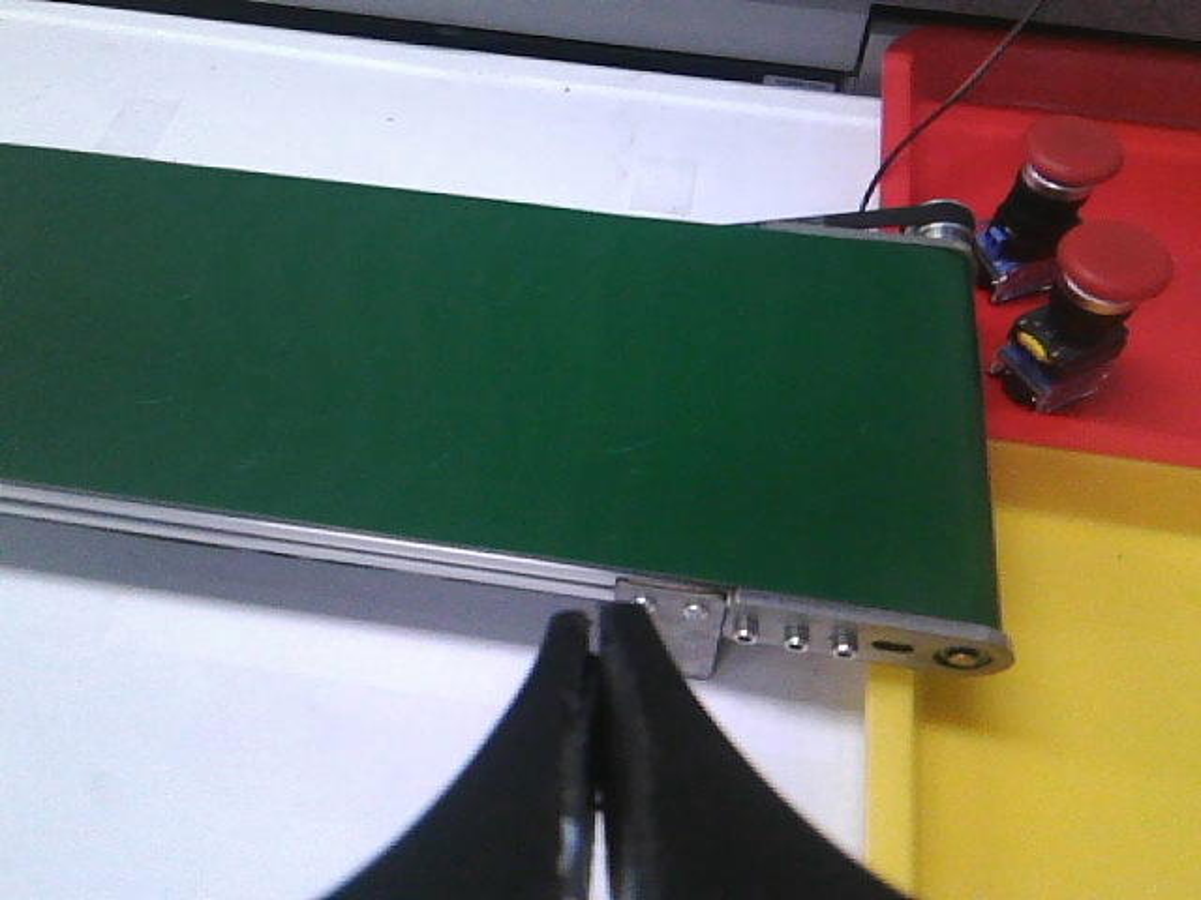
Which way should the gripper drift, right or left, to steer clear of the red tray seen at (1145, 89)?
Options: left | right
left
Suppose someone pokes the red button seen at (1074, 150) so it slides right in the picture; does it go toward the centre or away from the centre of the frame?
Options: away from the centre | toward the centre
away from the centre
